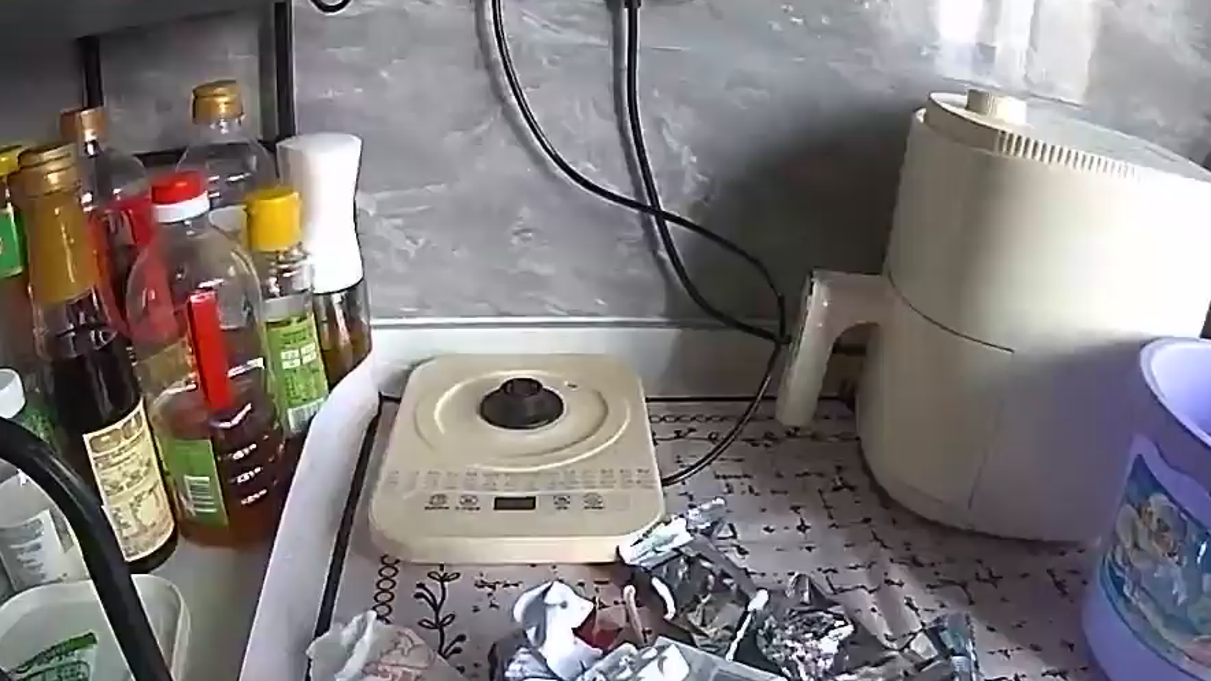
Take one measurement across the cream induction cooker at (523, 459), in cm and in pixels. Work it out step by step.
Physical size ~ 17.2 cm
Opposite edges: (381, 459), (654, 459)
Size in the image = 654 - 381 = 273 px
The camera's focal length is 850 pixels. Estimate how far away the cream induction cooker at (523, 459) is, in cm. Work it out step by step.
Depth = focal length * physical size / size in the image = 850 * 17.2 / 273 = 53.6 cm
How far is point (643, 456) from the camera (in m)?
0.530
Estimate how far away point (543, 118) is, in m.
0.557
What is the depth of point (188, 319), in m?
0.390
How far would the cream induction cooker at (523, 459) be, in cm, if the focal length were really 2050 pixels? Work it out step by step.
Depth = focal length * physical size / size in the image = 2050 * 17.2 / 273 = 129.2 cm
